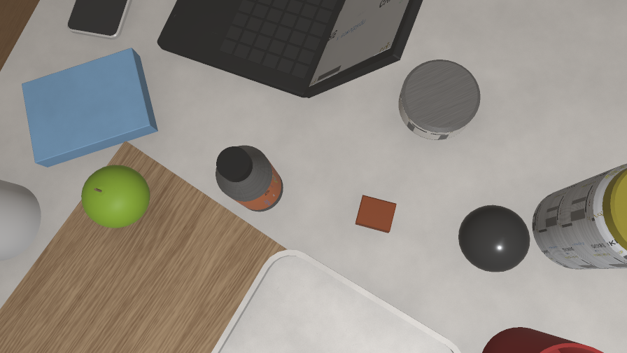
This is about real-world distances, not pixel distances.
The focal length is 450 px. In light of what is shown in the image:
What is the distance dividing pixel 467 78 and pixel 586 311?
0.888 feet

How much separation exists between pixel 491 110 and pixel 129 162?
16.83 inches

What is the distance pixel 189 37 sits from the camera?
0.549 metres

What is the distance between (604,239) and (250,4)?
44.9 centimetres

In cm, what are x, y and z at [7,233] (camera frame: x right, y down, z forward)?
(-32.9, 6.1, 47.9)

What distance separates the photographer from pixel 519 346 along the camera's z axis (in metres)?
0.392

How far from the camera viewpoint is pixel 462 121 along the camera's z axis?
47.5 cm

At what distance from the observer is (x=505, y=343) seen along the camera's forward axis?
42.1 cm

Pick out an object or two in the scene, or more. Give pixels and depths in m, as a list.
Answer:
- bottle [248,178]: 0.408 m
- can [439,99]: 0.482 m
- box [88,108]: 0.526 m
- block [376,213]: 0.473 m

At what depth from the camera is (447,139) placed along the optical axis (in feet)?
1.667

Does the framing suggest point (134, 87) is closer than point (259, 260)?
No

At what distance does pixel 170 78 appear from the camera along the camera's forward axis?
21.75 inches

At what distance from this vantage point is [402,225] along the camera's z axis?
19.35 inches

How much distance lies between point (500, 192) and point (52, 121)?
52.1 centimetres

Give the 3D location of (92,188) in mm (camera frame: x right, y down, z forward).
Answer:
(-229, 12, 461)

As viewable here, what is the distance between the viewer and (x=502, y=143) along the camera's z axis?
502 millimetres

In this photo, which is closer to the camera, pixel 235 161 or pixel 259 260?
pixel 235 161

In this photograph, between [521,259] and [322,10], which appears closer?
[521,259]
